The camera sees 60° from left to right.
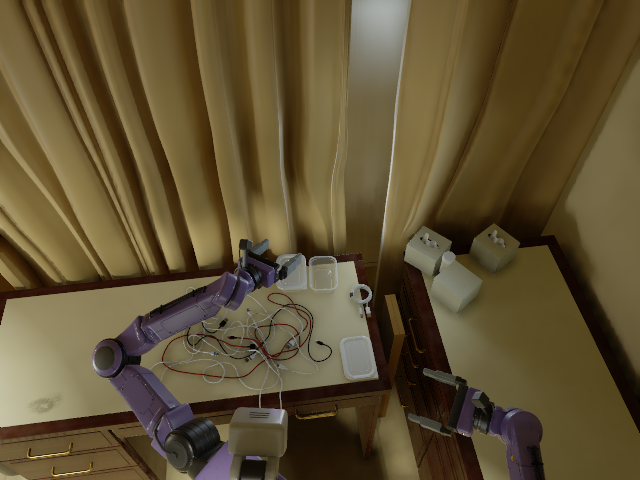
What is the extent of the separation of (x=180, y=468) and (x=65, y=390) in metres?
0.615

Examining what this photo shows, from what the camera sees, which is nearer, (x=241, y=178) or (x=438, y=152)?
(x=438, y=152)

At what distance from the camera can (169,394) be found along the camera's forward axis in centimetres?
130.6

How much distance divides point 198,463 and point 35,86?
3.055 ft

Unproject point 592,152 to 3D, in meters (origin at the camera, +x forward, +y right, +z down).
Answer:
(1.765, 0.869, -0.279)

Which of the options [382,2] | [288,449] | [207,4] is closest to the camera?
[207,4]

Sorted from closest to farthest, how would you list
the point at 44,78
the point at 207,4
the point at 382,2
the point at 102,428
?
the point at 207,4 → the point at 44,78 → the point at 382,2 → the point at 102,428

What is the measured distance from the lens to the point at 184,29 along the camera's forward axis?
51.26 inches

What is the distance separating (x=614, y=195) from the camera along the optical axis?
1676mm

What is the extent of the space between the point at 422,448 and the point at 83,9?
5.693 feet

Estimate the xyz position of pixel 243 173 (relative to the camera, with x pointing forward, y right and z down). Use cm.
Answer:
(167.7, -23.2, -20.1)

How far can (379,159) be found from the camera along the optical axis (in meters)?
1.924

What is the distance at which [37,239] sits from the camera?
1.693 m

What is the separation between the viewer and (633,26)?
1430mm

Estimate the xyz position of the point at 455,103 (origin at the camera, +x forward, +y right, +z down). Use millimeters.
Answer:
(1449, 355, -357)

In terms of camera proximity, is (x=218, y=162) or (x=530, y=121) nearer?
(x=218, y=162)

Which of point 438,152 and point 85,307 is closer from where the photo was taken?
point 438,152

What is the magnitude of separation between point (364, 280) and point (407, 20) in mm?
853

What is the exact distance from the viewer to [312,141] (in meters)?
1.576

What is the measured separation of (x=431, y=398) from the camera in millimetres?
1784

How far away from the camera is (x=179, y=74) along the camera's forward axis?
4.446ft

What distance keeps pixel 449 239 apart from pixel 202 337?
0.962 m

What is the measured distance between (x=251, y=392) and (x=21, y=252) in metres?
0.966
